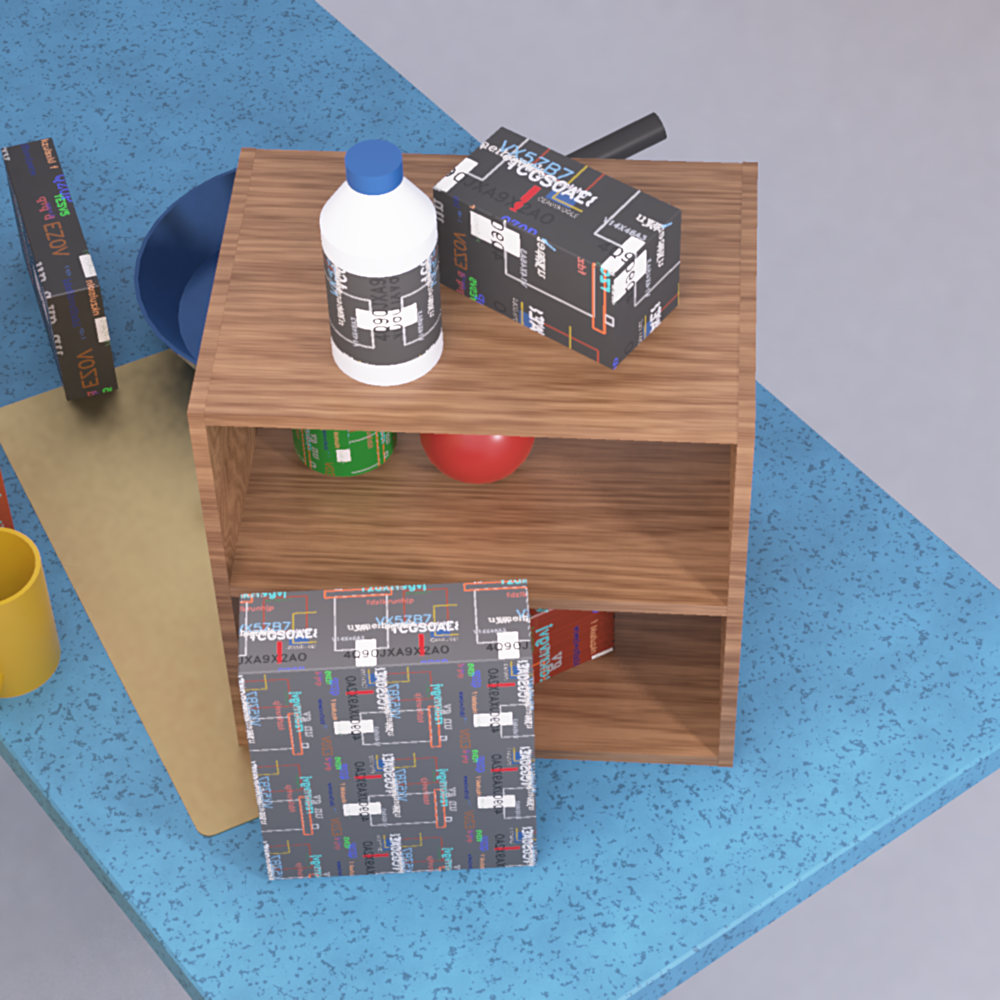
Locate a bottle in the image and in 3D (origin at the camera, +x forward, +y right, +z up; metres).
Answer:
(381, 270), at (1.434, -0.062, 0.121)

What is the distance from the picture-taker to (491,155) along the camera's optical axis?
151.4 cm

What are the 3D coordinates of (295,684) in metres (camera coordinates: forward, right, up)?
(1.501, -0.112, -0.101)

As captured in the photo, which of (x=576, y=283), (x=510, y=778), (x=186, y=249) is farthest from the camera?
(x=186, y=249)

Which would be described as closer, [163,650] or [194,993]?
[194,993]

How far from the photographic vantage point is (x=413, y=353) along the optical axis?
1.485m

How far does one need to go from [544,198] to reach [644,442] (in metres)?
0.227

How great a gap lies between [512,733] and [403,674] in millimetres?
83

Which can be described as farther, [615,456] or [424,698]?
[615,456]

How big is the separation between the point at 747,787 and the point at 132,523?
0.458 meters

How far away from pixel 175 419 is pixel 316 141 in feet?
1.012

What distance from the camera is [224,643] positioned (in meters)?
1.632

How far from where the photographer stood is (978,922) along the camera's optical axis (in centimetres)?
231.9

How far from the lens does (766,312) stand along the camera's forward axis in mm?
2825

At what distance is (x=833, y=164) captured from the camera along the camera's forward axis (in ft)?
9.773

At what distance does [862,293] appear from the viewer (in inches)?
111.85

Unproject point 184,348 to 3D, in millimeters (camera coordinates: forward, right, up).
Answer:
(1933, -223, 107)

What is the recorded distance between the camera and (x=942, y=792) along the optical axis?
1.685 meters
